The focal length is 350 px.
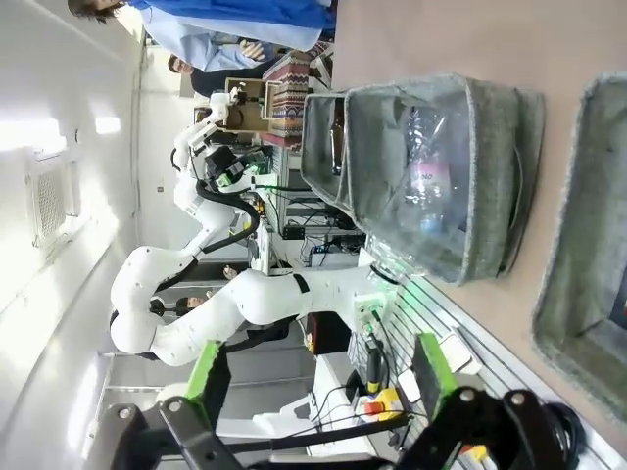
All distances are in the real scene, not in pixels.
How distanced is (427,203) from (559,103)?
0.855 ft

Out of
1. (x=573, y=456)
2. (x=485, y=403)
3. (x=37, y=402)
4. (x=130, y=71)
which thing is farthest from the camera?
(x=130, y=71)

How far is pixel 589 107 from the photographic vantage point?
0.183 m

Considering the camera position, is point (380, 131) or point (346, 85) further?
point (346, 85)

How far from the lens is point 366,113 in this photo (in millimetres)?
538

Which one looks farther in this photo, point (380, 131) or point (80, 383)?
point (80, 383)

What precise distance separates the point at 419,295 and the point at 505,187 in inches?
20.28

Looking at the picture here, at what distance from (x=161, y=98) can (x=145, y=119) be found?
0.411m

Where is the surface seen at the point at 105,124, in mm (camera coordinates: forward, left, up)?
(3471, 2434, 1363)

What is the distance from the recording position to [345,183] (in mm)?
670

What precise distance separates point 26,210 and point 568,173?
9.352 ft

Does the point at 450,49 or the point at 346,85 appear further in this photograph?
the point at 346,85

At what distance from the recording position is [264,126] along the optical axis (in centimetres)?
226.0

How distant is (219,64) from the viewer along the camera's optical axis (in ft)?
3.893

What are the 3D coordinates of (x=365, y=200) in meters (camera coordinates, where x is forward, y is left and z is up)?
(0.586, -0.088, 0.069)

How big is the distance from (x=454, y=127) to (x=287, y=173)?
6.231ft

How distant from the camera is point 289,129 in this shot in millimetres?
1969

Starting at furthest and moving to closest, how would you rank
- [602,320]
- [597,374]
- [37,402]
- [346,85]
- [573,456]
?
[37,402] → [346,85] → [573,456] → [602,320] → [597,374]

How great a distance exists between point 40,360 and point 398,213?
281.5cm

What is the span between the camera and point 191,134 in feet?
2.588

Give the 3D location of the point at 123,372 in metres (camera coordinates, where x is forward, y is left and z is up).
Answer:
(3.183, 2.006, -1.388)

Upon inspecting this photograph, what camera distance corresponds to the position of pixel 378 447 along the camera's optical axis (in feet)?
2.680

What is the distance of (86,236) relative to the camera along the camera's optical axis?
300.9 centimetres
